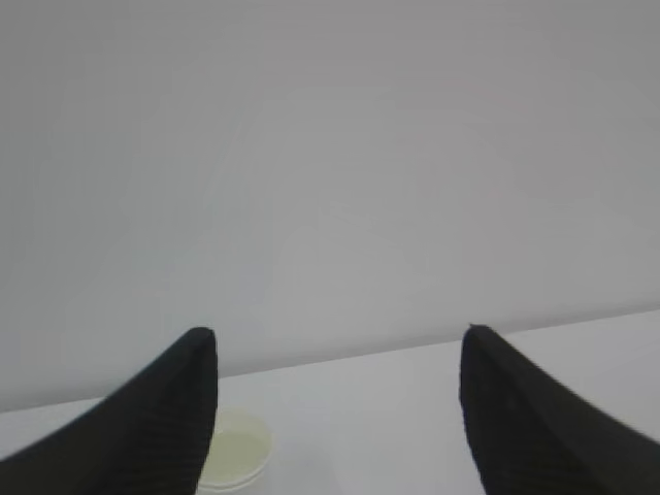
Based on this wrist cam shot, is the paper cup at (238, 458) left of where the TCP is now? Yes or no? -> Yes
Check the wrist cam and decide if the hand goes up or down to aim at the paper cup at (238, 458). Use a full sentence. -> To aim directly at the paper cup at (238, 458), the end effector must shift, in its own camera frame, down.
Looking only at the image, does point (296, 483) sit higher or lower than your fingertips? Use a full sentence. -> In the image, point (296, 483) appears lower than the fingertips.
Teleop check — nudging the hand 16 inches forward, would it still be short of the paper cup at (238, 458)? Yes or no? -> No
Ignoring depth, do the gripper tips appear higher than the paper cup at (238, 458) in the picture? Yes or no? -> Yes.
